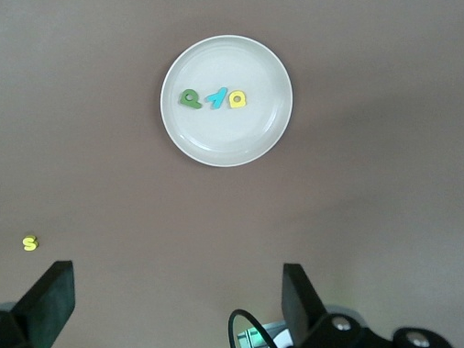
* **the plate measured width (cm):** 19.6
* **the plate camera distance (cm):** 54.7
